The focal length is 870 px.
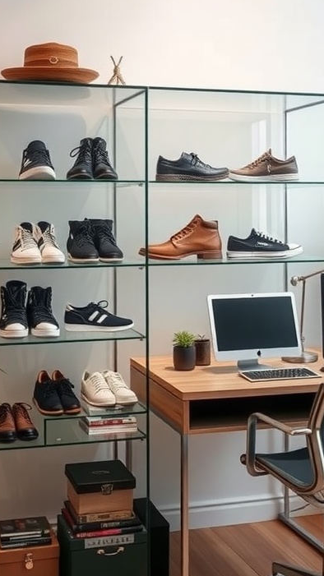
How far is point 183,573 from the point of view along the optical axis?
3.01 meters

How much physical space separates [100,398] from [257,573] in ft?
3.16

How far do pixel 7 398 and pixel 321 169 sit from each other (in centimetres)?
165

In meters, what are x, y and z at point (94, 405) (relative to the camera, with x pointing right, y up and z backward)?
(-0.25, -0.44, -3.24)

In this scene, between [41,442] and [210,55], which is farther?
[210,55]

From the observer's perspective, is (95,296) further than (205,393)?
Yes

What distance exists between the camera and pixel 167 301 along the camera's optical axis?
3842 millimetres

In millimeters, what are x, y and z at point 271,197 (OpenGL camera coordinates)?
(482, 398, -3815)

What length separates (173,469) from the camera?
3917 millimetres

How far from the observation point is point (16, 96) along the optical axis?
130 inches

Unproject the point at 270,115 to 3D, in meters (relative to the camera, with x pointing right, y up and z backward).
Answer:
(0.47, 0.75, -3.77)

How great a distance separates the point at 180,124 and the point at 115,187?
1.29ft

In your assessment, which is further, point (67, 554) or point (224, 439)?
point (224, 439)

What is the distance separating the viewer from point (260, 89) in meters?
3.90

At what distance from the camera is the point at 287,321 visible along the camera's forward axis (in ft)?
11.3

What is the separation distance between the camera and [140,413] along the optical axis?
3271mm

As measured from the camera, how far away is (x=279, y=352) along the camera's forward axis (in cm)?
341

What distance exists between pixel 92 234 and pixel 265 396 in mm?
900

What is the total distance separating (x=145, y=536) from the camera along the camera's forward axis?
3235mm

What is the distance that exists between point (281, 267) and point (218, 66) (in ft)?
3.10

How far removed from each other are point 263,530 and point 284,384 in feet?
3.72
